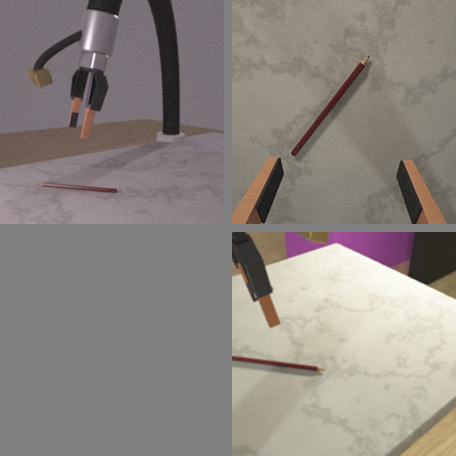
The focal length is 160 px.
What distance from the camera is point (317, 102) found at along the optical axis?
188 mm

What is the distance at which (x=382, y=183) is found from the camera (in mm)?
235

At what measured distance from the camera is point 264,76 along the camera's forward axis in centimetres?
17.4

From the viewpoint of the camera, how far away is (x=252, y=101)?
0.592 ft

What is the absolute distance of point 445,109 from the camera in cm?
20.6

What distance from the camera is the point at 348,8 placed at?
161mm

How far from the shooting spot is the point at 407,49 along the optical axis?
17.8 centimetres

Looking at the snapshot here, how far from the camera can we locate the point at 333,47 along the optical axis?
171 mm
